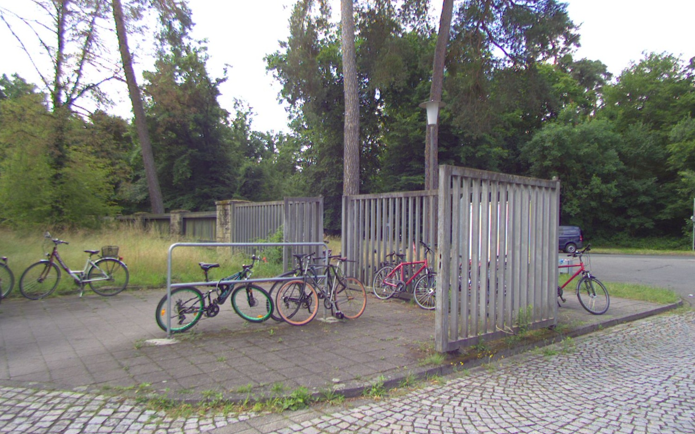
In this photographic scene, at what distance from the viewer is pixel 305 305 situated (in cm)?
703

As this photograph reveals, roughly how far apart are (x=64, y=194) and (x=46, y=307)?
20.5 m

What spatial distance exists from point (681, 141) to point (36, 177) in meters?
46.4

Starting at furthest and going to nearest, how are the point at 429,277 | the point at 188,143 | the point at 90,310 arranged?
1. the point at 188,143
2. the point at 429,277
3. the point at 90,310

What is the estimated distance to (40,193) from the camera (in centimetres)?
2356

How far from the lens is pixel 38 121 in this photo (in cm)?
2322

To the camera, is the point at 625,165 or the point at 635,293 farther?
the point at 625,165

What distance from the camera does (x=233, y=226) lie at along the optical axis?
51.2 ft

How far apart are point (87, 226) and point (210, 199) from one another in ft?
71.3

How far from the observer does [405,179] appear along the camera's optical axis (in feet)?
122

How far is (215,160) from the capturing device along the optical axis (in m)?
49.4

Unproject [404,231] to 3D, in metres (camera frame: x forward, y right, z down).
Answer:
(9.43, 1.16, 0.28)

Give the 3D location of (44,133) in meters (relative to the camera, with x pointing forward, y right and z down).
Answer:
(20.55, -13.57, -3.60)

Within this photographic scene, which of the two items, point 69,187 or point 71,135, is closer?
point 71,135

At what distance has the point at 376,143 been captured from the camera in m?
43.8

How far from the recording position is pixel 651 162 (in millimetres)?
43330

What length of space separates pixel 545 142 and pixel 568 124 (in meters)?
2.28

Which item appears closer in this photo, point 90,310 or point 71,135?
point 90,310

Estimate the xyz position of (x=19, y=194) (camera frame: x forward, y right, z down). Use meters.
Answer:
(24.20, -17.42, -1.16)

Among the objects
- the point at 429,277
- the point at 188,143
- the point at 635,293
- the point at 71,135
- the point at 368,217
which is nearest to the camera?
the point at 429,277

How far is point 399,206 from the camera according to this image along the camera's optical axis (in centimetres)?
956

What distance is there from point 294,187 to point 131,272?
39206mm

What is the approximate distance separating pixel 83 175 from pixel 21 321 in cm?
2091
